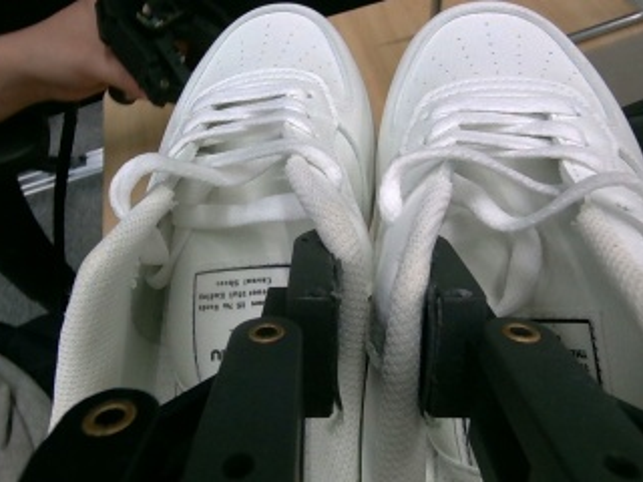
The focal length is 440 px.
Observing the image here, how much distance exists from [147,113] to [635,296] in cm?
48.3

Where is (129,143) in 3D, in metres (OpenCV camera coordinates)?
(-0.198, -0.101, 0.455)

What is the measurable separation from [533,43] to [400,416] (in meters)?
0.162

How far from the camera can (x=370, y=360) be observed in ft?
0.311

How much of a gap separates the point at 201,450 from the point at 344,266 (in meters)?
0.054

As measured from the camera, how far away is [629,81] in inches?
15.05

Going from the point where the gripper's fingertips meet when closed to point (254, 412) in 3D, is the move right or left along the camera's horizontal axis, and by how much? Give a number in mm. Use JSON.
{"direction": "left", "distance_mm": 20}

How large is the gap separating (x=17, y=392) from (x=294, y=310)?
385 mm

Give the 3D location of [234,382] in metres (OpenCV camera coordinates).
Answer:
(-0.012, 0.020, 0.060)

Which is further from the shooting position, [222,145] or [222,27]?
[222,27]

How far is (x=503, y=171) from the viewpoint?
5.06 inches

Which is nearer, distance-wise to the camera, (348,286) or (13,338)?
(348,286)

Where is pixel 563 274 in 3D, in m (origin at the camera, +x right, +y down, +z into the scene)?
(0.068, 0.009, 0.120)

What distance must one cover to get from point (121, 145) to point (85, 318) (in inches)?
16.16

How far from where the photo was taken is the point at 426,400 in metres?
0.082

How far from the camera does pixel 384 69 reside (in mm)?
445

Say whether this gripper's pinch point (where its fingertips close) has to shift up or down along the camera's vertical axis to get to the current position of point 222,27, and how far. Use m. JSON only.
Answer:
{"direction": "up", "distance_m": 0.173}

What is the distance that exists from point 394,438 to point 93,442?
57mm

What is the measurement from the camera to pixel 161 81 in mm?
294

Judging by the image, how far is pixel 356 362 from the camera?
9.3 cm

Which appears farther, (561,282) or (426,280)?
(561,282)

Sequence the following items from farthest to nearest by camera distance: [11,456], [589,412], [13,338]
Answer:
[13,338] → [11,456] → [589,412]

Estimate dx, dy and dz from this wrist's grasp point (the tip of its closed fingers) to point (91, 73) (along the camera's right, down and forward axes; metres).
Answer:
(-0.184, -0.133, 0.218)

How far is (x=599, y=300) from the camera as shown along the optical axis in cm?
10.7

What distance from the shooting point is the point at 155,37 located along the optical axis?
300 millimetres

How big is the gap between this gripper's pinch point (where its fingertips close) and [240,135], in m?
0.082

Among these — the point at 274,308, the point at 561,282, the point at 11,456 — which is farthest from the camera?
the point at 11,456
